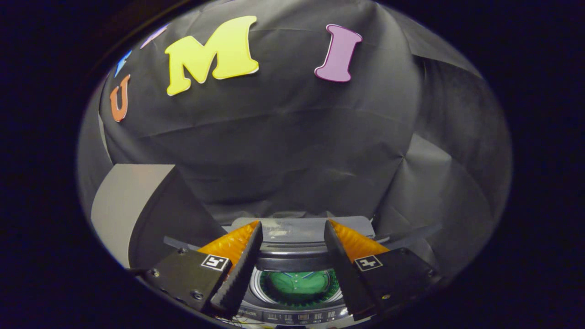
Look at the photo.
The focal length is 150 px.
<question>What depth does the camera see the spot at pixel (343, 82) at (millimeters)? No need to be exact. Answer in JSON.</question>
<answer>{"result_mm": 435}</answer>
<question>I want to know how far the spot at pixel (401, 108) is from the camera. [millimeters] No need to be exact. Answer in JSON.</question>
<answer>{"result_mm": 410}</answer>
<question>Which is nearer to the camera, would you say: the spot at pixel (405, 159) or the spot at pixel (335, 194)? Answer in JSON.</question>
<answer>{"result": "spot at pixel (405, 159)"}</answer>
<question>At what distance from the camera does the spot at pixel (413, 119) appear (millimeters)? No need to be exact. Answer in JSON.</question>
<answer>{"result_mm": 400}</answer>
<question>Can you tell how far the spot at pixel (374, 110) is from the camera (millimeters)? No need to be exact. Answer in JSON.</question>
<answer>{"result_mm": 480}</answer>
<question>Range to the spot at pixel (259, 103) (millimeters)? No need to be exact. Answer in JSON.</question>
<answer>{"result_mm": 463}</answer>
